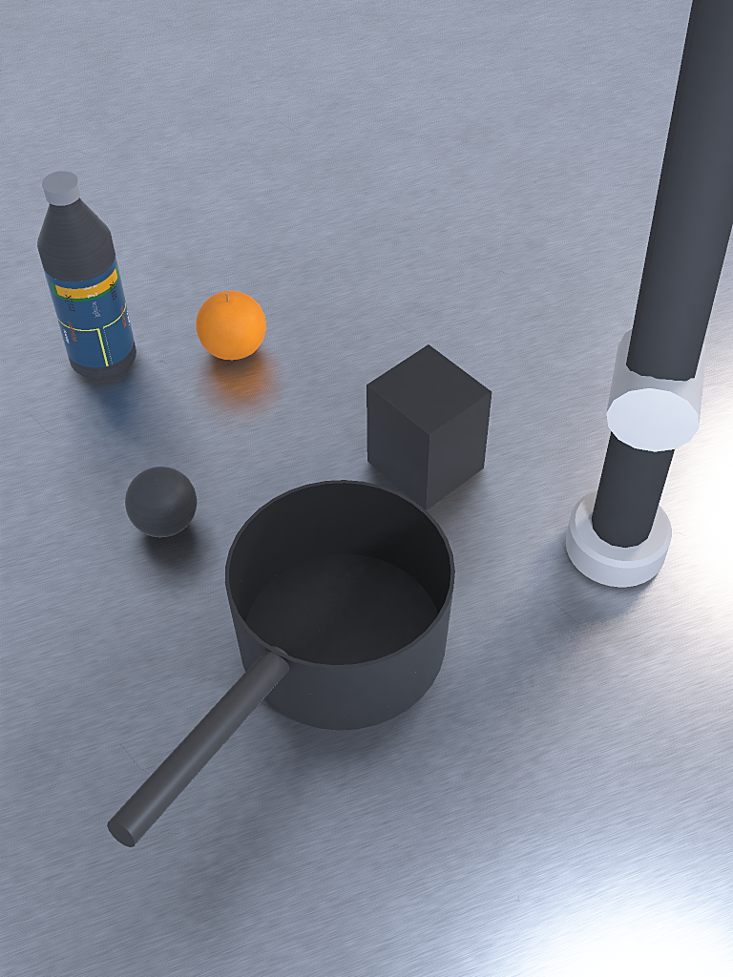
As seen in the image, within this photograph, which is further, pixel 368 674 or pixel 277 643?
pixel 277 643

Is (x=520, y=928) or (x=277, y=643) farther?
(x=277, y=643)

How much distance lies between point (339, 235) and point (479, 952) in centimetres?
75.5

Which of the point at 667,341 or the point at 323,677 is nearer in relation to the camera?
the point at 667,341

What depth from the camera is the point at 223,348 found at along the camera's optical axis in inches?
44.24

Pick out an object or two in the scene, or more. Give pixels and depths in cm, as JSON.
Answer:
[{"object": "pot", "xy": [321, 608], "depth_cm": 97.4}, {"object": "ball", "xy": [160, 502], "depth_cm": 98.2}]

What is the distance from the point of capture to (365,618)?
3.173 ft

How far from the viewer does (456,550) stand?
1015mm

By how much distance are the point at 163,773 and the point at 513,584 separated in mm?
355

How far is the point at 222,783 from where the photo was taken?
88.3 centimetres

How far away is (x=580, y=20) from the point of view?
154.1 cm

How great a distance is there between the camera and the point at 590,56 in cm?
148.8

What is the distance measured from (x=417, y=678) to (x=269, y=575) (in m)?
0.17

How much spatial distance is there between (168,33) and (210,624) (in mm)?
896

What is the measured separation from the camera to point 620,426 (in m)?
0.85

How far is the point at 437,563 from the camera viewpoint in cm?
93.5

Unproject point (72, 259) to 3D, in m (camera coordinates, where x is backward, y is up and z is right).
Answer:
(-1.033, 0.197, -0.253)

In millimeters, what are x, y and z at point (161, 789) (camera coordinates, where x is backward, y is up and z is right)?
(-754, -189, -128)
